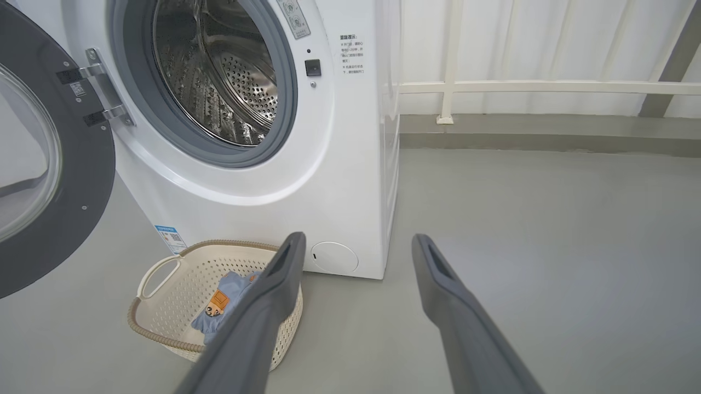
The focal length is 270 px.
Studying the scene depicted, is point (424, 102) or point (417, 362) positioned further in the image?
point (424, 102)

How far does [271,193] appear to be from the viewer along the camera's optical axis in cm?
52.6

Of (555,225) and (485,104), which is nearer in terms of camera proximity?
(555,225)

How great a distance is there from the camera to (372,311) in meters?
0.551

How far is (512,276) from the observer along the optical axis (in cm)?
58.7

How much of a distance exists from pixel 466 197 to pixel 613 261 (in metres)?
0.366

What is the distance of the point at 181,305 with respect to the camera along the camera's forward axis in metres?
0.544

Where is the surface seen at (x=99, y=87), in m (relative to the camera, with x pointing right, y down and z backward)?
(-0.418, -0.180, -0.440)

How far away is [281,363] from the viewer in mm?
482

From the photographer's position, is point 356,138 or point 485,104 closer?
point 356,138

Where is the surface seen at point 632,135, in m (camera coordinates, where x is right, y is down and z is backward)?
(1.016, -0.211, -0.936)

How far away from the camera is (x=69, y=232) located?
0.421 metres

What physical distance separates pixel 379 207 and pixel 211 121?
38.4 centimetres

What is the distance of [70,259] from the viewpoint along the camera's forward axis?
767 mm

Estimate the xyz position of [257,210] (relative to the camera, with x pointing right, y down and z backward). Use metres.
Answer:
(-0.183, 0.031, -0.541)

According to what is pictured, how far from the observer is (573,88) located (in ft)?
3.320

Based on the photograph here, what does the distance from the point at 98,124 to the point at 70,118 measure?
0.041 metres

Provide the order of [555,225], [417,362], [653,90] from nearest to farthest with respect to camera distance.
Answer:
1. [417,362]
2. [555,225]
3. [653,90]

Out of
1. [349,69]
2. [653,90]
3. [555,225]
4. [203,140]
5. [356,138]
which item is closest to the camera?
[349,69]

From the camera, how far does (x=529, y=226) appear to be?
2.329 feet

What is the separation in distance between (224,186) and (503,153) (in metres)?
0.992

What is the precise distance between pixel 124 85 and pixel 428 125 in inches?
40.49

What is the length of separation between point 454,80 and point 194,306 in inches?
44.84
